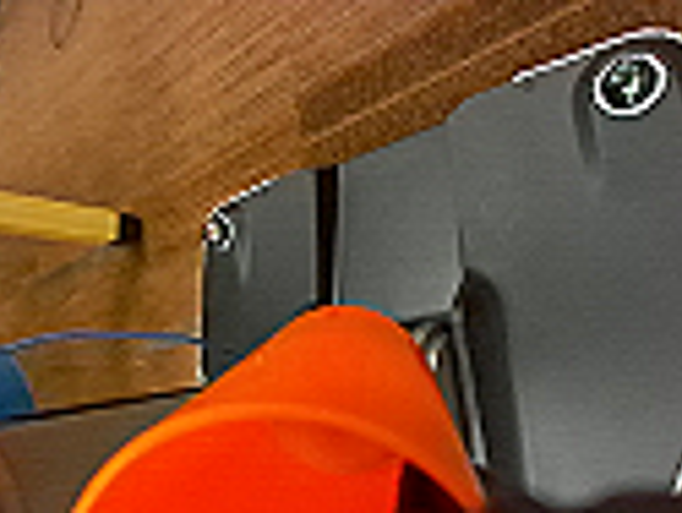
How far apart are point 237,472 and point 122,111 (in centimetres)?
152.8

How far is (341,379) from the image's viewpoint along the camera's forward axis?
0.403 feet

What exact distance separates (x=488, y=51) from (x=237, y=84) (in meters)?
0.609

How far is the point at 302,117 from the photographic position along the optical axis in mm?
1039

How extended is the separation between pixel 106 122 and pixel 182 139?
1.292 feet

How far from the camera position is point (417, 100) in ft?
2.877

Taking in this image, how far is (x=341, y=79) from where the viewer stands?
982 millimetres

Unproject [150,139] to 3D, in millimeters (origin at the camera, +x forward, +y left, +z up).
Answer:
(1374, 517, 320)

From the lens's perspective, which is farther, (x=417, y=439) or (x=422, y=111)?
(x=422, y=111)

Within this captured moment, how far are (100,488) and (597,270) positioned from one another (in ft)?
1.327

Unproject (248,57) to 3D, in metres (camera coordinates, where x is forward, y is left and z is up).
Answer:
(1.145, 0.211, 0.458)

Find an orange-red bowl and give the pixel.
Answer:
(302,422)

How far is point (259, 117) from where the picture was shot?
1.115 metres

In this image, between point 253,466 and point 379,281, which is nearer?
point 253,466

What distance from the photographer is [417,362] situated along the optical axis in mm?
161

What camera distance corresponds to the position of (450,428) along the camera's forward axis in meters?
0.123

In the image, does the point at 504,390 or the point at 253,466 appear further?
the point at 504,390

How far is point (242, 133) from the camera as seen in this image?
3.756ft
